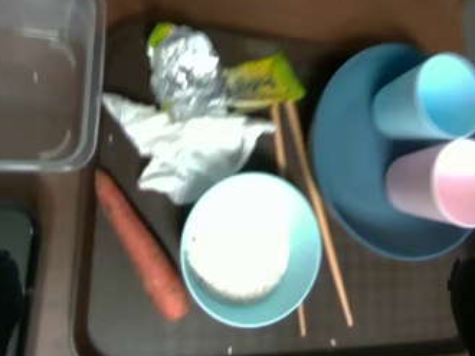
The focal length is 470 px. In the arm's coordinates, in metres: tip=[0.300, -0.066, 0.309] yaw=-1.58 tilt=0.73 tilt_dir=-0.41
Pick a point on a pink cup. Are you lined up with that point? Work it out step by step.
Pink cup: at (444, 179)
Where the gripper would land if it went straight down: (106, 228)
Error right in the image ≈ 0.277 m
Error up in the image ≈ 0.043 m
Image right, in the arm's axes = (cos(yaw), sin(yaw)) = (cos(-1.58), sin(-1.58)) = (-0.009, -1.000)
Image up, in the arm's axes = (-sin(yaw), cos(yaw)) = (1.000, -0.009)
Move = error right × image right + error up × image up = 0.277 × (-0.009, -1.000) + 0.043 × (1.000, -0.009) = (0.041, -0.277) m
Target = tip + move = (0.300, -0.066) + (0.041, -0.277) = (0.341, -0.343) m
Distance to move = √(0.041² + (-0.277)²) = 0.280 m
Lined up (within 0.02 m)? 0.280 ≥ 0.02, so no
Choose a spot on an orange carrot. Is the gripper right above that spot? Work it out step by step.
Orange carrot: at (163, 284)
Where the gripper would land if it went straight down: (106, 228)
Error right in the image ≈ 0.043 m
Error up in the image ≈ -0.042 m
Image right, in the arm's axes = (cos(yaw), sin(yaw)) = (cos(-1.58), sin(-1.58)) = (-0.009, -1.000)
Image up, in the arm's axes = (-sin(yaw), cos(yaw)) = (1.000, -0.009)
Move = error right × image right + error up × image up = 0.043 × (-0.009, -1.000) + (-0.042) × (1.000, -0.009) = (-0.042, -0.043) m
Target = tip + move = (0.300, -0.066) + (-0.042, -0.043) = (0.258, -0.109) m
Distance to move = √((-0.042)² + (-0.043)²) = 0.060 m
Lined up (within 0.02 m)? 0.060 ≥ 0.02, so no
